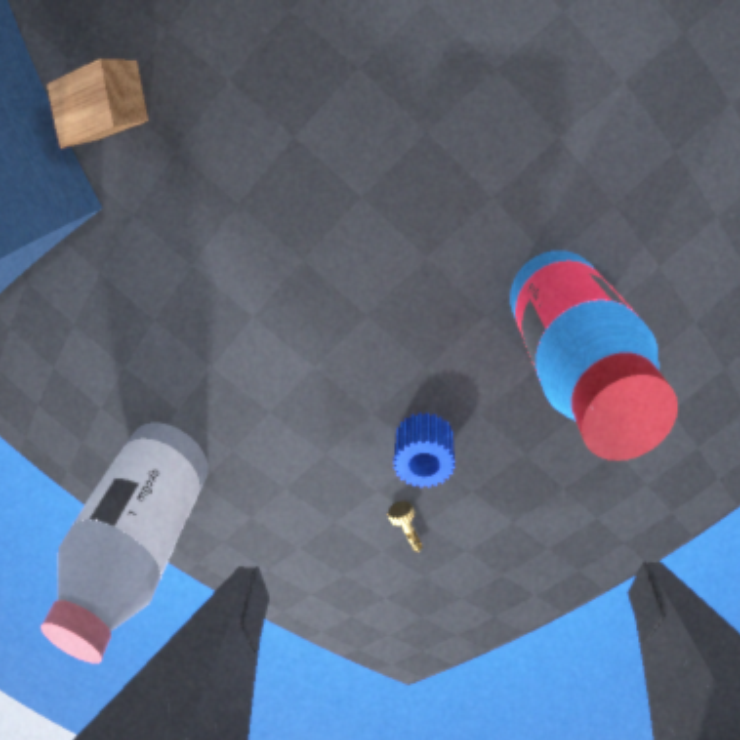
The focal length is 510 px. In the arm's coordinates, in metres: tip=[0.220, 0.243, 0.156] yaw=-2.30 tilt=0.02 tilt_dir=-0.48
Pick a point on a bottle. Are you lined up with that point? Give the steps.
Bottle: at (592, 356)
Where the gripper would land: (439, 349)
Error right in the image ≈ 0.042 m
Error up in the image ≈ 0.040 m
Image right, in the arm's axes = (cos(yaw), sin(yaw)) = (cos(-2.30), sin(-2.30)) = (-0.666, -0.746)
Image up, in the arm's axes = (-sin(yaw), cos(yaw)) = (0.746, -0.666)
Move = error right × image right + error up × image up = 0.042 × (-0.666, -0.746) + 0.040 × (0.746, -0.666) = (0.002, -0.058) m
Target = tip + move = (0.220, 0.243) + (0.002, -0.058) = (0.222, 0.185) m
Length of the move = √(0.002² + (-0.058)²) = 0.058 m
Lined up (within 0.02 m)? 0.058 ≥ 0.02, so no
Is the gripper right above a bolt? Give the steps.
Bolt: at (403, 516)
Where the gripper would land: (439, 349)
Error right in the image ≈ -0.018 m
Error up in the image ≈ -0.095 m
Image right, in the arm's axes = (cos(yaw), sin(yaw)) = (cos(-2.30), sin(-2.30)) = (-0.666, -0.746)
Image up, in the arm's axes = (-sin(yaw), cos(yaw)) = (0.746, -0.666)
Move = error right × image right + error up × image up = -0.018 × (-0.666, -0.746) + (-0.095) × (0.746, -0.666) = (-0.059, 0.077) m
Target = tip + move = (0.220, 0.243) + (-0.059, 0.077) = (0.161, 0.320) m
Length of the move = √((-0.059)² + 0.077²) = 0.097 m
Lined up (within 0.02 m)? 0.097 ≥ 0.02, so no
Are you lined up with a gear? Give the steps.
Gear: at (424, 440)
Where the gripper would land: (439, 349)
Error right in the image ≈ -0.006 m
Error up in the image ≈ -0.036 m
Image right, in the arm's axes = (cos(yaw), sin(yaw)) = (cos(-2.30), sin(-2.30)) = (-0.666, -0.746)
Image up, in the arm's axes = (-sin(yaw), cos(yaw)) = (0.746, -0.666)
Move = error right × image right + error up × image up = -0.006 × (-0.666, -0.746) + (-0.036) × (0.746, -0.666) = (-0.023, 0.028) m
Target = tip + move = (0.220, 0.243) + (-0.023, 0.028) = (0.197, 0.271) m
Length of the move = √((-0.023)² + 0.028²) = 0.036 m
Lined up (within 0.02 m)? 0.036 ≥ 0.02, so no
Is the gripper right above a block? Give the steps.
Block: at (96, 100)
Where the gripper would land: (439, 349)
Error right in the image ≈ -0.133 m
Error up in the image ≈ 0.124 m
Image right, in the arm's axes = (cos(yaw), sin(yaw)) = (cos(-2.30), sin(-2.30)) = (-0.666, -0.746)
Image up, in the arm's axes = (-sin(yaw), cos(yaw)) = (0.746, -0.666)
Move = error right × image right + error up × image up = -0.133 × (-0.666, -0.746) + 0.124 × (0.746, -0.666) = (0.181, 0.017) m
Target = tip + move = (0.220, 0.243) + (0.181, 0.017) = (0.401, 0.260) m
Length of the move = √(0.181² + 0.017²) = 0.182 m
Lined up (within 0.02 m)? 0.182 ≥ 0.02, so no
